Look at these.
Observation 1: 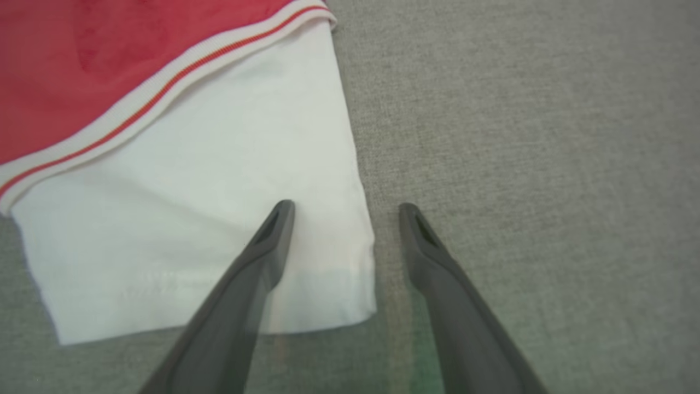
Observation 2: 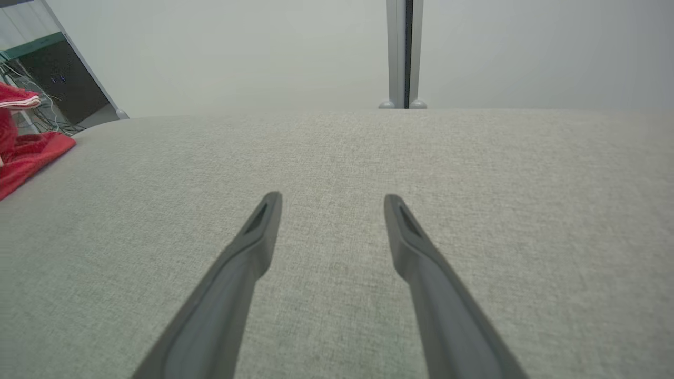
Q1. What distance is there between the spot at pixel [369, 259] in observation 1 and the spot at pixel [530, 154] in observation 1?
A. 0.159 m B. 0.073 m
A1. B.

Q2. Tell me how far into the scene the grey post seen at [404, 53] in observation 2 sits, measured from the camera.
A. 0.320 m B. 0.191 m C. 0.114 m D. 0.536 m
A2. D.

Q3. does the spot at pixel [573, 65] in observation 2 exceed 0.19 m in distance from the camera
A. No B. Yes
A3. B.

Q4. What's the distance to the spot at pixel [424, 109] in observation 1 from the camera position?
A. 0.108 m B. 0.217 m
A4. A.

